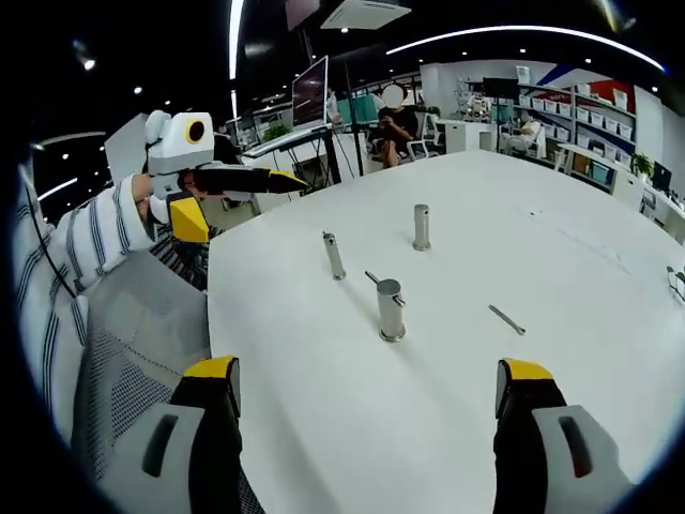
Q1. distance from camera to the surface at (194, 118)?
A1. It's about 15.1 cm away.

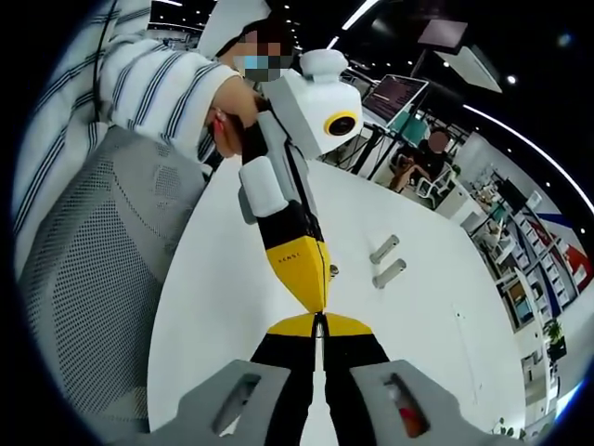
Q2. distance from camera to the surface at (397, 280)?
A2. It's about 34.7 cm away.

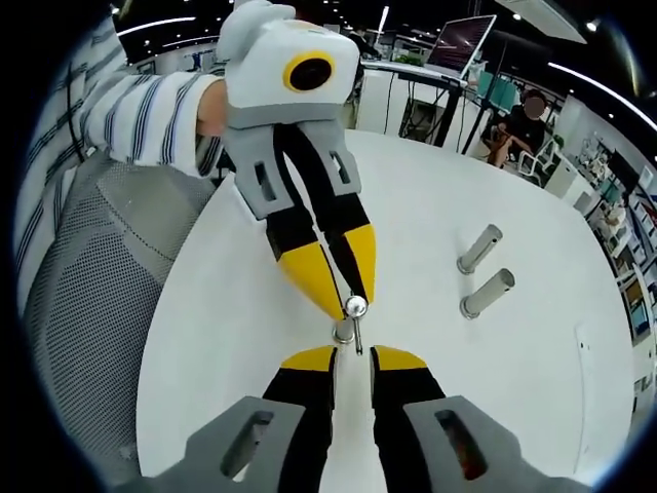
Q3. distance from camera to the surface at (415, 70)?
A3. It's about 34.6 cm away.

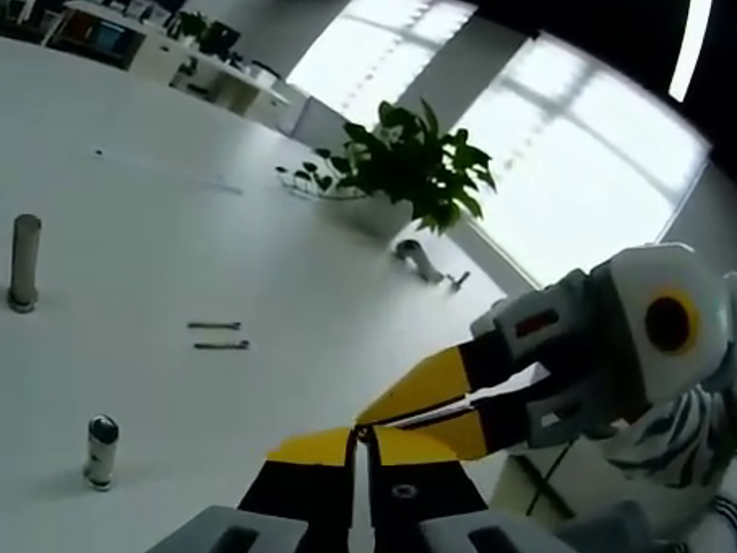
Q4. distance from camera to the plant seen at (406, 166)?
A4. It's about 79.5 cm away.

